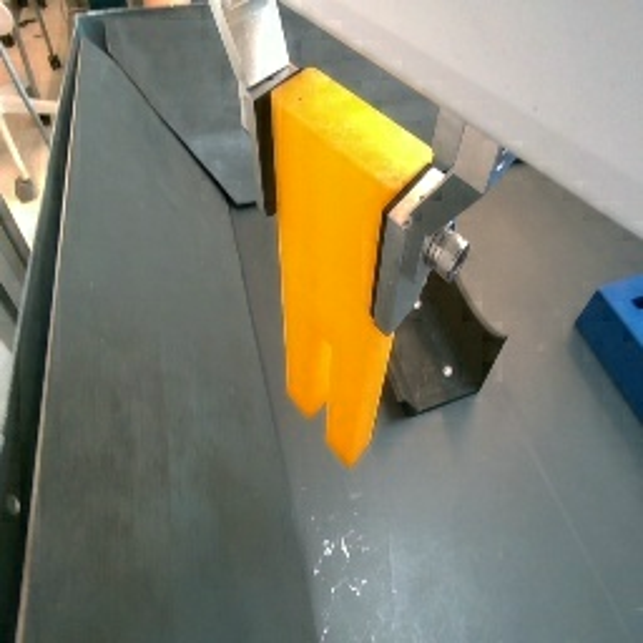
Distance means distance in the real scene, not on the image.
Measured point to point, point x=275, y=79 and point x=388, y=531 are 31.0 cm apart.
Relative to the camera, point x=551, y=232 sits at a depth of 56.5 cm.
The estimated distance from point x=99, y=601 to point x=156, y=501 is 5.7 cm.
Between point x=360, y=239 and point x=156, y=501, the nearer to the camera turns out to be point x=360, y=239.
